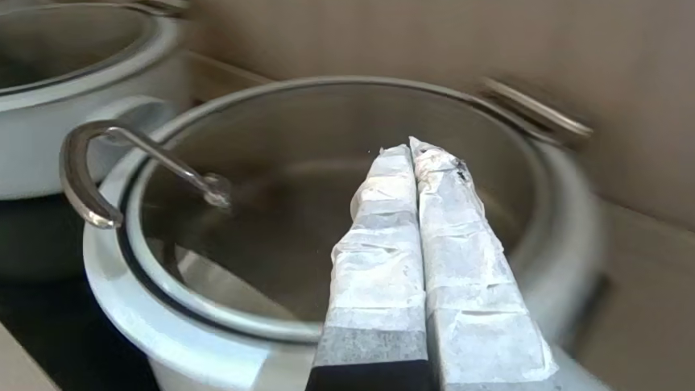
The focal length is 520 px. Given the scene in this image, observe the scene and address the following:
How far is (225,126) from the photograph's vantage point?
0.44 meters

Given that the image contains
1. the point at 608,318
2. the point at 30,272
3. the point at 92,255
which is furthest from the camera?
the point at 30,272

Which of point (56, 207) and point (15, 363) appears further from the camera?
point (56, 207)

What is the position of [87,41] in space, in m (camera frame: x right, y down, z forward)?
(-0.353, -0.209, 0.715)

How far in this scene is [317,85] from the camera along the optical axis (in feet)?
1.51

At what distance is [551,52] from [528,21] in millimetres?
36

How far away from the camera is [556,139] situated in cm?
42.5

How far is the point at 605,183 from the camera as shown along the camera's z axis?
0.48m

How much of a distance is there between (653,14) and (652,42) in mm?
22

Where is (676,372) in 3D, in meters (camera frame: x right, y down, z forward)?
(0.220, 0.119, 0.335)

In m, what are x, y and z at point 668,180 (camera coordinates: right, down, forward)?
(0.282, -0.013, 0.439)

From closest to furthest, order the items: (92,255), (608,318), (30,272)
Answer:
(92,255)
(608,318)
(30,272)

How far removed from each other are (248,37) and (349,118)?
36.2cm

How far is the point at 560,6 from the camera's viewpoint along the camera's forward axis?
1.434ft

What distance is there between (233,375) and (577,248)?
0.666 feet

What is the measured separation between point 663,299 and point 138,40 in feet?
1.98

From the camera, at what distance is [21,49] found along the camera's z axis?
2.283 ft

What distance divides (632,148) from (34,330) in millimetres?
521

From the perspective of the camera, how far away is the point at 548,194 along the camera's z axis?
1.124 feet

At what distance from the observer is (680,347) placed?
1.153 feet

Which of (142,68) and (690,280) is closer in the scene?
(690,280)

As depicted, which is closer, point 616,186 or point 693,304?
point 693,304

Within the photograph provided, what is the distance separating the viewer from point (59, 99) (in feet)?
1.65
